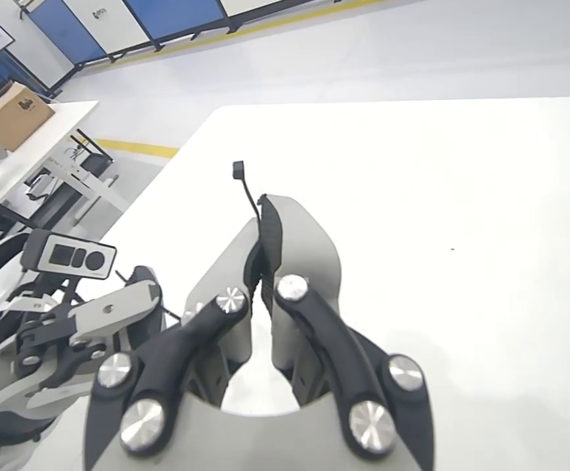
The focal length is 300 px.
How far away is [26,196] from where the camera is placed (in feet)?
7.118

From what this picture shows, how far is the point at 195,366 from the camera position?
0.246 ft

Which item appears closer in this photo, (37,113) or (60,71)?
(37,113)

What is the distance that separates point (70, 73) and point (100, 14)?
1120 millimetres

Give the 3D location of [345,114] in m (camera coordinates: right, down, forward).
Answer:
(0.099, -0.198, 0.468)

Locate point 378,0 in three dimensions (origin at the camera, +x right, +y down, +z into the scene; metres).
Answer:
(0.627, -1.582, 1.879)

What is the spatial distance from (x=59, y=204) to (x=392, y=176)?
2.351m

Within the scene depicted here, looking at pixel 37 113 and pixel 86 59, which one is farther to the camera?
pixel 86 59

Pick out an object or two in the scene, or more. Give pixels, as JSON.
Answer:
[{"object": "thin black zip tie", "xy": [243, 186]}]

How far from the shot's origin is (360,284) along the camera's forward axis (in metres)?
0.325

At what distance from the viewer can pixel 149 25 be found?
3.069 metres

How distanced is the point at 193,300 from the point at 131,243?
1.686 feet

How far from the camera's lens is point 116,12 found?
3084mm

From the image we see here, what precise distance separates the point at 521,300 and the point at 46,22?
5211 mm

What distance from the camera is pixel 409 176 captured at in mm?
364

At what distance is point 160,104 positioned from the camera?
98.54 inches

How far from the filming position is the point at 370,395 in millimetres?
65

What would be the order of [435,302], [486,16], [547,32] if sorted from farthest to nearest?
[486,16] > [547,32] > [435,302]
